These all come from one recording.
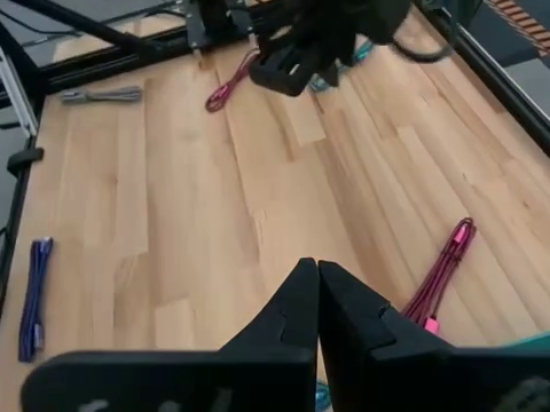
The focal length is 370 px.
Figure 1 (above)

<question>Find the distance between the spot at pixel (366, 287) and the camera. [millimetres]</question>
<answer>Roughly 83 mm.</answer>
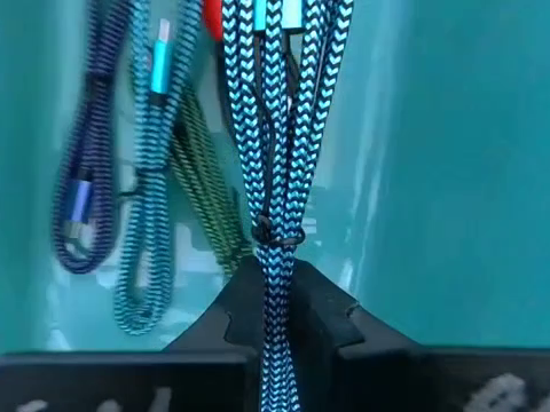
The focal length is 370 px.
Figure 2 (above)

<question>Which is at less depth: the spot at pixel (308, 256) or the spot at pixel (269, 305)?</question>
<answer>Looks like the spot at pixel (269, 305).</answer>
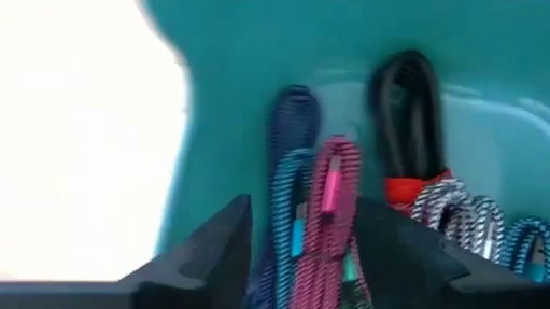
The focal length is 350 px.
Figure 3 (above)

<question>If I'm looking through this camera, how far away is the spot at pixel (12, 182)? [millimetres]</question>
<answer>About 218 mm.</answer>
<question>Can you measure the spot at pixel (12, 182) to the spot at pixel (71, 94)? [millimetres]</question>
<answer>Best guess: 68 mm.</answer>
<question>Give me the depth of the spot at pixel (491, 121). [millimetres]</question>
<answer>166 mm from the camera.</answer>
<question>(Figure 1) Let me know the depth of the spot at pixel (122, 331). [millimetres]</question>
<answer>Looks like 429 mm.</answer>
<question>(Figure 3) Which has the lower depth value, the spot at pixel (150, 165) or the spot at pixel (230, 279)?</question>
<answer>The closer one is the spot at pixel (230, 279).</answer>
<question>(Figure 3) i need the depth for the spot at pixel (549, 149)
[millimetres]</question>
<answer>That's 162 mm.</answer>
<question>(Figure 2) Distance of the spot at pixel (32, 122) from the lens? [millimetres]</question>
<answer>Around 151 mm.</answer>
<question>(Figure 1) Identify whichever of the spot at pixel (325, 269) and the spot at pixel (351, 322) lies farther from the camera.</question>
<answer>The spot at pixel (325, 269) sits farther back.</answer>
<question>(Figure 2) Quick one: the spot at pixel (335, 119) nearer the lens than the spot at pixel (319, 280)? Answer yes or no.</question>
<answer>no</answer>
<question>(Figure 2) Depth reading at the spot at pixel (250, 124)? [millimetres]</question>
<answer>The spot at pixel (250, 124) sits about 87 mm away.</answer>
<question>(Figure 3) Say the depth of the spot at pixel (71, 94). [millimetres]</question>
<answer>It's roughly 215 mm from the lens.</answer>
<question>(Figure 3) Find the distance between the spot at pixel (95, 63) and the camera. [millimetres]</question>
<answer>The camera is 213 mm from the spot at pixel (95, 63).</answer>
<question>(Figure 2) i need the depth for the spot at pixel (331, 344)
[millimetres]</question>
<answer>Looks like 66 mm.</answer>
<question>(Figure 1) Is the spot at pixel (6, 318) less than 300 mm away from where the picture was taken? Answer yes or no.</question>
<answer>no</answer>
